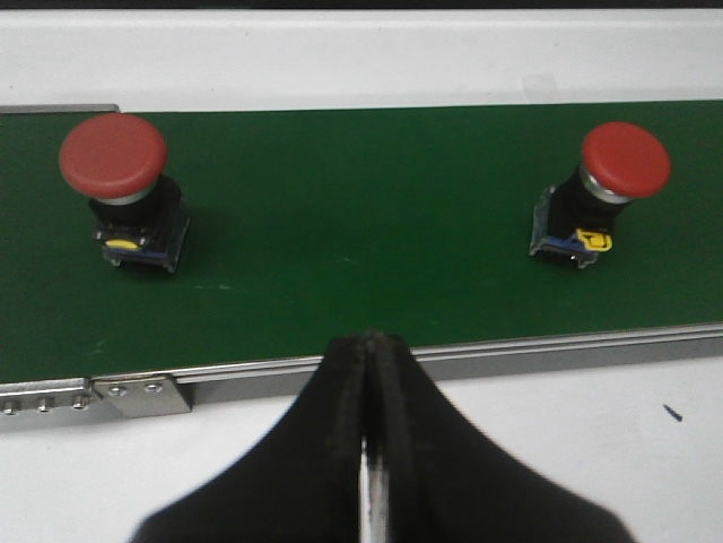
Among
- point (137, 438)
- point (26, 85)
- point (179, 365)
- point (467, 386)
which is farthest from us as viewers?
point (26, 85)

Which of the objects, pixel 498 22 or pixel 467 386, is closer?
pixel 467 386

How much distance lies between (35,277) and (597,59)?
0.445 metres

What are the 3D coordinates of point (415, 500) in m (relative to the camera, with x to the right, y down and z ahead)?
(0.006, 0.030, 0.066)

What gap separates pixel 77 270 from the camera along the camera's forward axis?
266 millimetres

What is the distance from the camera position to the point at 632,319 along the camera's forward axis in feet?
0.941

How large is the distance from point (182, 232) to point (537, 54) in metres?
0.344

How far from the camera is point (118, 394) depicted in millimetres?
253

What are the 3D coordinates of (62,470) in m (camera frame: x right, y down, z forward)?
(-0.154, 0.115, 0.287)

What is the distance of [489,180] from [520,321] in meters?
0.086

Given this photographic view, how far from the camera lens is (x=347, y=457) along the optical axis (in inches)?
2.93

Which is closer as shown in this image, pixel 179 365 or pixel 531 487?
pixel 531 487

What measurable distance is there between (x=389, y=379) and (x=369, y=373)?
0.039 ft

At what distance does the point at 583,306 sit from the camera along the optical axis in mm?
287

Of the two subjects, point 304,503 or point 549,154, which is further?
point 549,154

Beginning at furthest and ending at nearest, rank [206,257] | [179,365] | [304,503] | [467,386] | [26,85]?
[26,85]
[467,386]
[206,257]
[179,365]
[304,503]

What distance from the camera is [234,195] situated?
0.296 metres

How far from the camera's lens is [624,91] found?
1.503 feet

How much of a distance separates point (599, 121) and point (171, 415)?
0.310 meters

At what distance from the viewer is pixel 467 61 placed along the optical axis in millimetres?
456

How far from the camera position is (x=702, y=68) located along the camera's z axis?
1.580 ft

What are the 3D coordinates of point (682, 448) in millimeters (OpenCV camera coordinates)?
(189, 119, 329)

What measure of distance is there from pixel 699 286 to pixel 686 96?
0.771 feet
